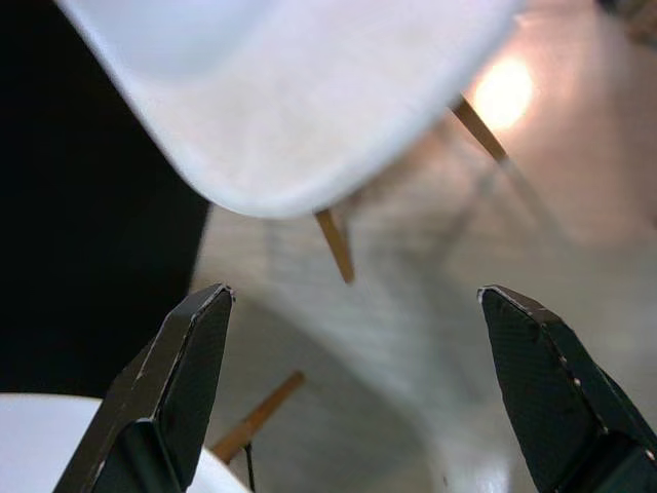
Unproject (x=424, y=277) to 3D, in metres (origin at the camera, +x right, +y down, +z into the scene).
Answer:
(0.185, 0.065, 0.836)

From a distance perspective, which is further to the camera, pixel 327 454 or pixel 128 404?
pixel 327 454

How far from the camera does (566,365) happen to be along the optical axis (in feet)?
0.253

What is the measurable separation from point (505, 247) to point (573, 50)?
472 millimetres

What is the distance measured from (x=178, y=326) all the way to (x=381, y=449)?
0.791m

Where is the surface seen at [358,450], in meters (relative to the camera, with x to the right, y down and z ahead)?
(0.051, 0.387, 0.786)

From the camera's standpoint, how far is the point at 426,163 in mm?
905

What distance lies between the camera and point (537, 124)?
85.4cm

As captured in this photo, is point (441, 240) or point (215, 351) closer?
point (215, 351)

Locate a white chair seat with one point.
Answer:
(307, 91)

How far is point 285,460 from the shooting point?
81.2 centimetres

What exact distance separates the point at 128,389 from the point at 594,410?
79 millimetres

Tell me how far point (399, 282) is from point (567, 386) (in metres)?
0.761

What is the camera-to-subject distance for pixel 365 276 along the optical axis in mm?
859

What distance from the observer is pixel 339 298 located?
85.8 centimetres

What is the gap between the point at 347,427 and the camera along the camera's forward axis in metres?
0.799

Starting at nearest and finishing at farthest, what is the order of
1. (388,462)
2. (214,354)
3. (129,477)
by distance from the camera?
1. (129,477)
2. (214,354)
3. (388,462)

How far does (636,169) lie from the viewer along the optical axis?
2.582 ft
